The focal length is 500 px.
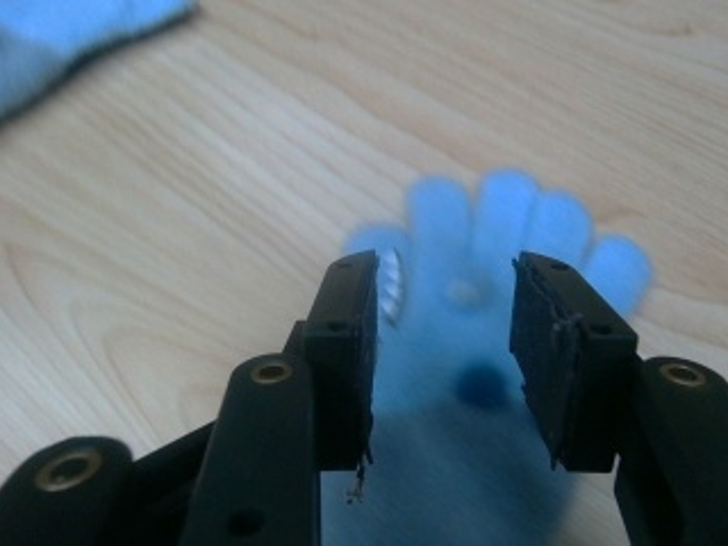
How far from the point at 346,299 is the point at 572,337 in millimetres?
36

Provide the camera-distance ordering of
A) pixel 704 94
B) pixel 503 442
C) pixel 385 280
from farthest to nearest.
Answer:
1. pixel 704 94
2. pixel 385 280
3. pixel 503 442

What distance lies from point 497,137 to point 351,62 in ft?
0.21

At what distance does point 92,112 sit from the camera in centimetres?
18.4

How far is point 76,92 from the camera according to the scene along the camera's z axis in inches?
7.42

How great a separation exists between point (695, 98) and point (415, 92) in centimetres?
10.6

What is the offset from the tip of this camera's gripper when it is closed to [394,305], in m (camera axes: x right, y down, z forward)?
(-0.008, 0.003, 0.027)

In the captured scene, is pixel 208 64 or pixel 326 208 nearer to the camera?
pixel 326 208

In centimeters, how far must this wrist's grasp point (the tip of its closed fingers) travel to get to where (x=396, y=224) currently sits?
5.3

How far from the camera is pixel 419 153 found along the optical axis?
171 millimetres

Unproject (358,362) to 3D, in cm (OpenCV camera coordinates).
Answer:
(-0.1, 1.3, 7.4)

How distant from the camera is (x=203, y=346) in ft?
0.48

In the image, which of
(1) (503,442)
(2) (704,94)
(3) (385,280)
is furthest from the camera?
(2) (704,94)

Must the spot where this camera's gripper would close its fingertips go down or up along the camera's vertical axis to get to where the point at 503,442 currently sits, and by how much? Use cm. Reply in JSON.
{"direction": "down", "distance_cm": 3.6}

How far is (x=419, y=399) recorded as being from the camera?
126 mm

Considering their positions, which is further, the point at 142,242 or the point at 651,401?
the point at 142,242

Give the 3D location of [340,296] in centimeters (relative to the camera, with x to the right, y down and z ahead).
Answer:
(-0.4, 0.4, 8.5)

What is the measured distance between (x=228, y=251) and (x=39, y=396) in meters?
0.06

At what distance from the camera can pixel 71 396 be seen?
0.14 meters

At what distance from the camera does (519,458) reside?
0.390 feet

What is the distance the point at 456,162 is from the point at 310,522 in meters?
0.14

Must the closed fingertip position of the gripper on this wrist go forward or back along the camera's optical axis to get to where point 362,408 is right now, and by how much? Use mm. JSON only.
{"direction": "back", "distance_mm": 34}

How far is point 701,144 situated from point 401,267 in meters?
0.12

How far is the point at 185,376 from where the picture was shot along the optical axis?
0.465 feet

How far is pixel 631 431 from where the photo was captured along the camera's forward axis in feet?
0.21

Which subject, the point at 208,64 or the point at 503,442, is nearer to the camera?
the point at 503,442

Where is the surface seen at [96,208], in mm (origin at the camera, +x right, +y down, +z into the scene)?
(-87, -21, 167)
